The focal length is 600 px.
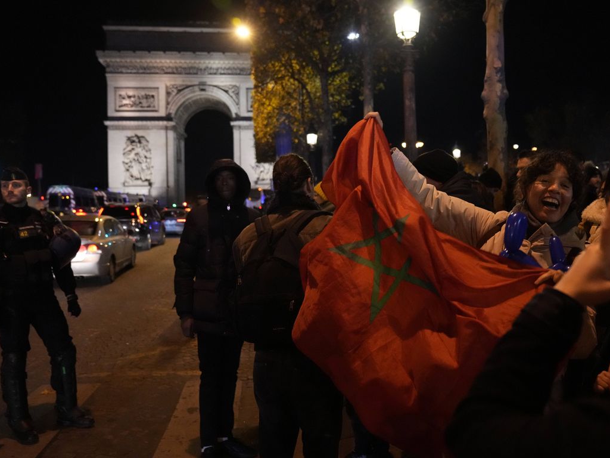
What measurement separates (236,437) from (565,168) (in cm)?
309

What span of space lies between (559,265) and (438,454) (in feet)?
2.54

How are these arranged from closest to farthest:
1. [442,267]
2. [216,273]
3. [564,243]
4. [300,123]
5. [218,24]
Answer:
[442,267], [564,243], [216,273], [300,123], [218,24]

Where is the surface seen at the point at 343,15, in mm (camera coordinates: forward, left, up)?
(23103, -1493, 8293)

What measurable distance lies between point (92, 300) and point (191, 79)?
124ft

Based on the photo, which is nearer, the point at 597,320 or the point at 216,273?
the point at 597,320

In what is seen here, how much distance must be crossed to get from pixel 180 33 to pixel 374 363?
47679 millimetres

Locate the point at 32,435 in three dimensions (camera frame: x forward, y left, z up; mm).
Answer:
(4390, 1993, -1505)

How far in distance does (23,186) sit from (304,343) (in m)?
3.22

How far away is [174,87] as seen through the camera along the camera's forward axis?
4558cm

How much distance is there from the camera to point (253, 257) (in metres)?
2.84

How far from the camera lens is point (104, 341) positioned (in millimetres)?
7674

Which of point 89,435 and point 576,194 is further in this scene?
point 89,435

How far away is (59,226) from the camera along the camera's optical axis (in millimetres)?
4745

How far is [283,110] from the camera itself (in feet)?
104

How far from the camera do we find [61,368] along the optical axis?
4556 millimetres

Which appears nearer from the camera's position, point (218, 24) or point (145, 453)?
point (145, 453)

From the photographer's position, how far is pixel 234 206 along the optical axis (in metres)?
4.20

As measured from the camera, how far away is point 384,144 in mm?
2604

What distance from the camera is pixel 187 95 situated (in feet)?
151

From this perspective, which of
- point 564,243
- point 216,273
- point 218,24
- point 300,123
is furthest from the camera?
point 218,24

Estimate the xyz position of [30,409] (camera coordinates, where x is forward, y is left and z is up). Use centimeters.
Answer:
(517, 236, -155)

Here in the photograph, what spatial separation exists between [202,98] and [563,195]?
1859 inches
